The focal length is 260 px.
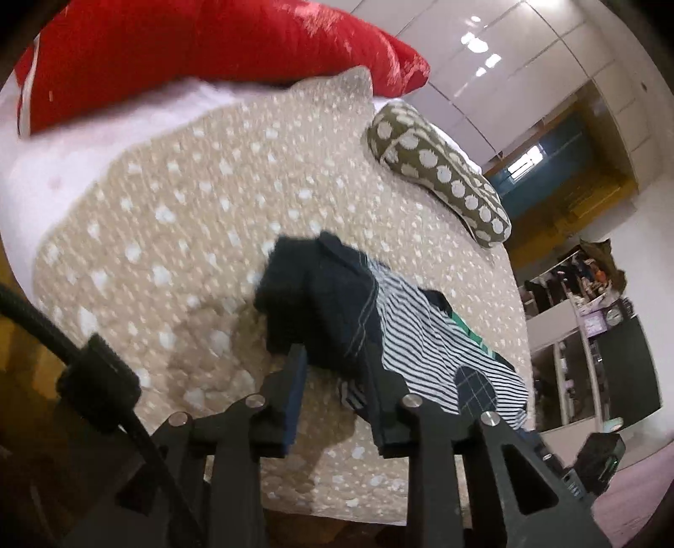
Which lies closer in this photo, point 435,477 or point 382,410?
point 435,477

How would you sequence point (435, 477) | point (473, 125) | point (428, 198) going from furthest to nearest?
point (473, 125) > point (428, 198) > point (435, 477)

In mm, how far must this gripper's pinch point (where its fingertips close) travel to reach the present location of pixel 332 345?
25

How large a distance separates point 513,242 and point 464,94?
183.8 cm

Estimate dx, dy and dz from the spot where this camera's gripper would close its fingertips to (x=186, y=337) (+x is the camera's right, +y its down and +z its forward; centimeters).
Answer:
(-9.0, -0.2, 0.7)

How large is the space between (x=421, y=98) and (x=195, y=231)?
215.8 cm

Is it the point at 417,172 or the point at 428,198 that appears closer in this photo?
the point at 417,172

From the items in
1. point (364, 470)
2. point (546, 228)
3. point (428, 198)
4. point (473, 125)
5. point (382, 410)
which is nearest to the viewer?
point (382, 410)

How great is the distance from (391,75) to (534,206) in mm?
2973

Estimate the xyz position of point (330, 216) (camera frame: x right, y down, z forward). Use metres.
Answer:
(-0.006, -0.073, 0.278)

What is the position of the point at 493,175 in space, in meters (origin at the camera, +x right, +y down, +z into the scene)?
(1.787, -1.232, 2.351)

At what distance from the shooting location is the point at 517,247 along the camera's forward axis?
2407mm

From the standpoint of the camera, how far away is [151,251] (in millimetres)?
139

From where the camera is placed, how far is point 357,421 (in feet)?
0.61

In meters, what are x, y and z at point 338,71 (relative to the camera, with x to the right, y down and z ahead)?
(0.006, -0.458, 0.421)

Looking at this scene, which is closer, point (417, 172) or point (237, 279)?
point (237, 279)

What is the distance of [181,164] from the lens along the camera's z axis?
18.4 cm

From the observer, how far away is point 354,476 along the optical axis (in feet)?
0.55

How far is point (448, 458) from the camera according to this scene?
53 millimetres

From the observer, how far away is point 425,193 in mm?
499

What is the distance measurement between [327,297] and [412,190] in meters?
0.38

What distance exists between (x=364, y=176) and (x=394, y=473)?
0.39 m

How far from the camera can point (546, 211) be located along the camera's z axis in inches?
86.53

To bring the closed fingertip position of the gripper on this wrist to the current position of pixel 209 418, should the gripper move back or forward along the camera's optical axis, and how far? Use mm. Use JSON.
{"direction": "back", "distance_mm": 62}

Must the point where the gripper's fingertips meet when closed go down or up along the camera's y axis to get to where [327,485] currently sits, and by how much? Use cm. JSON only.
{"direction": "down", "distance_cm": 12.1}

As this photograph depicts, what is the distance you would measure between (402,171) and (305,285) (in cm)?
38.0

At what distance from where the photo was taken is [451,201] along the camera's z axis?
49.0cm
